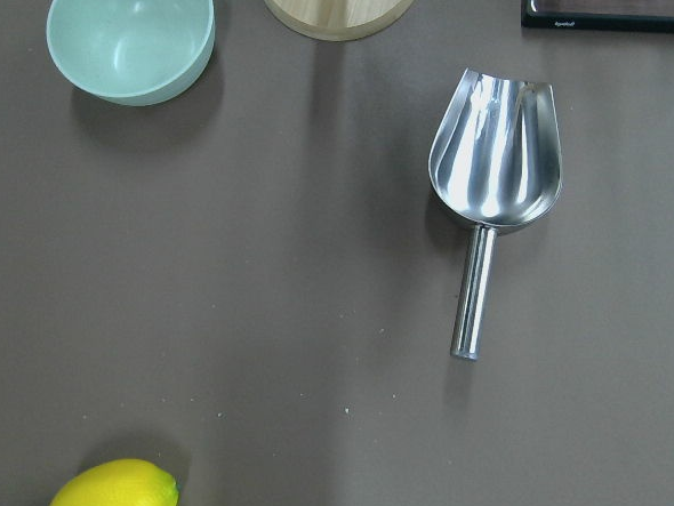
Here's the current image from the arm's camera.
Operator: distance from camera to the surface at 401,329?
Robot: 0.407 m
Operator: Say the depth of the surface at 664,247.
Robot: 0.405 m
Operator: How distant is the surface at 664,247 from the surface at 295,481?
Robot: 0.331 m
Operator: What's farther from the viewpoint: the surface at 0,34 or the surface at 280,499?
Robot: The surface at 0,34
